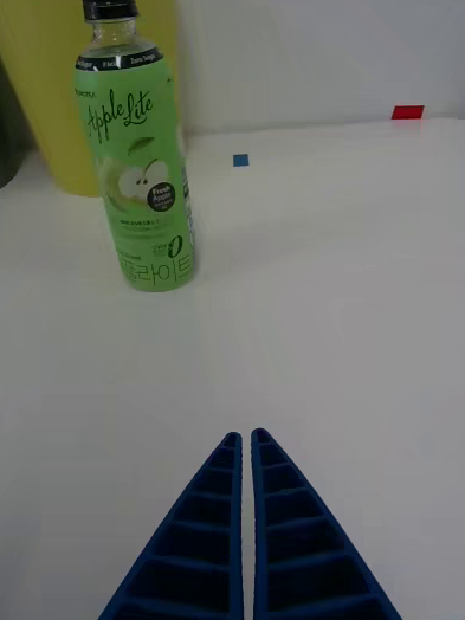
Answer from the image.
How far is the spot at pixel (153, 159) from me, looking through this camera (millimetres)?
302

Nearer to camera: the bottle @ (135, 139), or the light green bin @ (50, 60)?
bottle

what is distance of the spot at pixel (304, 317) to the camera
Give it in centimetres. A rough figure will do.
33

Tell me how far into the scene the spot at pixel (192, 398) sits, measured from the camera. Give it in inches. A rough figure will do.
11

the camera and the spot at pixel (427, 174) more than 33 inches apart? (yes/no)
no

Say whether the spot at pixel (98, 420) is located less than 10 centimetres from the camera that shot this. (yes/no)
no

